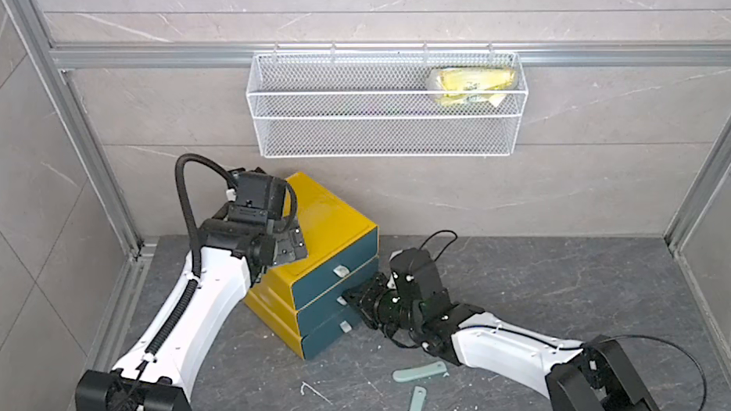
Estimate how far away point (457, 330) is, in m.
0.739
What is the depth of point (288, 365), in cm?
103.6
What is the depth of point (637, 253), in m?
1.212
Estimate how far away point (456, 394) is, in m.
0.996
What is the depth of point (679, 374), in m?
1.026
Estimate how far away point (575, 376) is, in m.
0.581
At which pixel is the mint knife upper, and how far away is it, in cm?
(409, 373), 100.7 cm
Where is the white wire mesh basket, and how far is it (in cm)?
(428, 104), 91.2 cm
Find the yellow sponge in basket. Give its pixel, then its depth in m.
(457, 86), 0.865 m
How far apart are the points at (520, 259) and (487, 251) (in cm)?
7.0
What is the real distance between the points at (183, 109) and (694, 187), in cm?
101.1
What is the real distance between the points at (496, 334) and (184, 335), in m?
0.368
